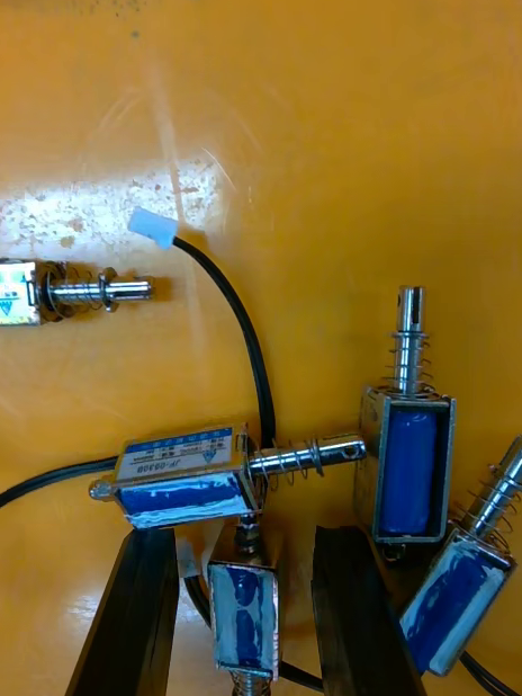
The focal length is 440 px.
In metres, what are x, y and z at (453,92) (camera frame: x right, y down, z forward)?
(0.041, -0.054, 0.091)

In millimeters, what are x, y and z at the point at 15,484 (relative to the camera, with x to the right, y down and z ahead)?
(-63, 35, 112)

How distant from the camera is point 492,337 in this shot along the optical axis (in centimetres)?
10.0

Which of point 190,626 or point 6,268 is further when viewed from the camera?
point 190,626

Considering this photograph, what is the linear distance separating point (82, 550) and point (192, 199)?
93mm

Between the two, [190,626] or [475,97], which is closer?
[475,97]

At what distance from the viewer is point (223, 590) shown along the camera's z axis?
9.8 centimetres

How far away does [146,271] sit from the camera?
10.1 cm

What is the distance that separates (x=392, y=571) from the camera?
0.106 metres

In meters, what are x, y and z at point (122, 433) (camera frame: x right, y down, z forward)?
(-0.034, 0.021, 0.108)

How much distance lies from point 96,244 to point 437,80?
0.082 meters

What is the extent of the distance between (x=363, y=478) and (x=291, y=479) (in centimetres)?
1.8

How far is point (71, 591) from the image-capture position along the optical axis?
117 mm

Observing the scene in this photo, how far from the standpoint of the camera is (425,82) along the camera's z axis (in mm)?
91

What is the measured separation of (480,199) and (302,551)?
0.092m

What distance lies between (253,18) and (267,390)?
0.264 feet

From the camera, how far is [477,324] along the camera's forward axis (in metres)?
0.099

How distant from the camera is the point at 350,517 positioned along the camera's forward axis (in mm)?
109

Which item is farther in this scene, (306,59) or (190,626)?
(190,626)

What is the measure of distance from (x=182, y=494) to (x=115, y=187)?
6.9 cm

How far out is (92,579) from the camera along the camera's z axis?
0.116 meters
